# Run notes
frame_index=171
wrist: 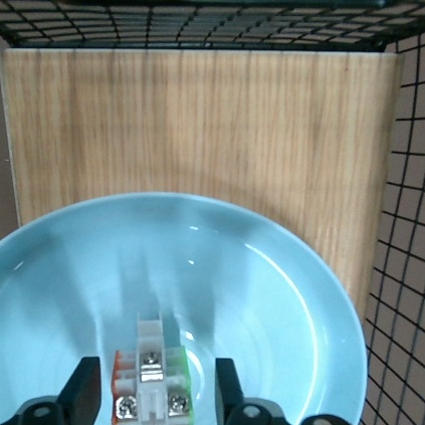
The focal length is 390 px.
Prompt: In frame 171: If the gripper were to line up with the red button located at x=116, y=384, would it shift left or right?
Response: left

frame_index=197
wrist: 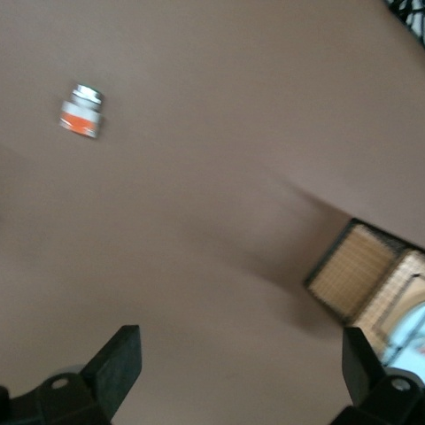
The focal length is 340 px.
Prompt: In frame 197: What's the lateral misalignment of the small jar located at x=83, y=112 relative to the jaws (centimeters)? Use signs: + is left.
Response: +23.2

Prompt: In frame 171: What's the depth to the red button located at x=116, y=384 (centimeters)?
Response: 15.0

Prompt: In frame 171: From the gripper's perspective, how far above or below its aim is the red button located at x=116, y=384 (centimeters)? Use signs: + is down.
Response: -1.0

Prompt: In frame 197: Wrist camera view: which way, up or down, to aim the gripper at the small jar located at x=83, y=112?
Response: up

